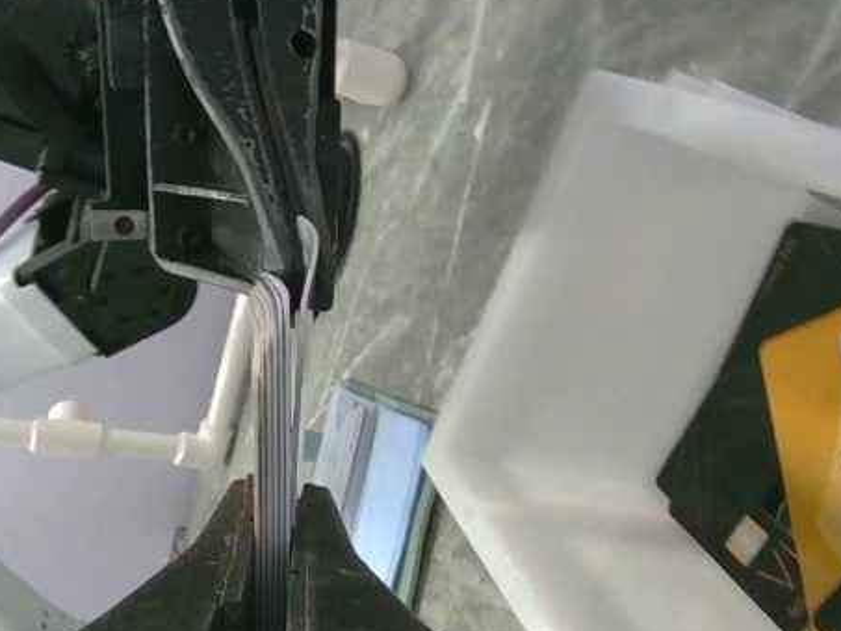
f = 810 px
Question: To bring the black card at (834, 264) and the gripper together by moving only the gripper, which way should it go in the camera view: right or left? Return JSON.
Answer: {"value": "right"}

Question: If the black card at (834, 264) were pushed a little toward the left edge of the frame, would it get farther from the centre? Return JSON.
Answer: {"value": "no"}

